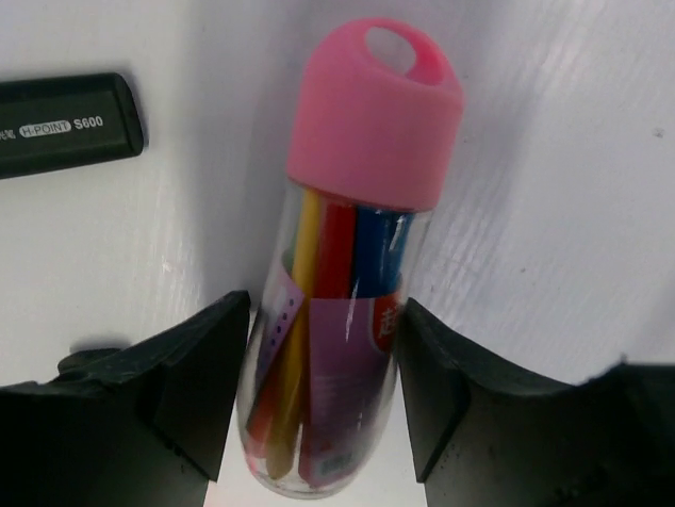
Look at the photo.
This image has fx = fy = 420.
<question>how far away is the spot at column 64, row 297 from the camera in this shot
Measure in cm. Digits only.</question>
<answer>14.8</answer>
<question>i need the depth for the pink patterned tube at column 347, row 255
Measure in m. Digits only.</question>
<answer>0.107</answer>
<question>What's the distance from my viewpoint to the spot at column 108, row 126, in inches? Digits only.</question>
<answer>4.7</answer>
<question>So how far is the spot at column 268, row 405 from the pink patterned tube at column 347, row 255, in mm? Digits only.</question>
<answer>49</answer>
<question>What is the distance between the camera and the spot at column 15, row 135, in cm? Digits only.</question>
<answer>11.7</answer>
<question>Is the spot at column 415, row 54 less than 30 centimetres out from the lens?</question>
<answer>yes</answer>
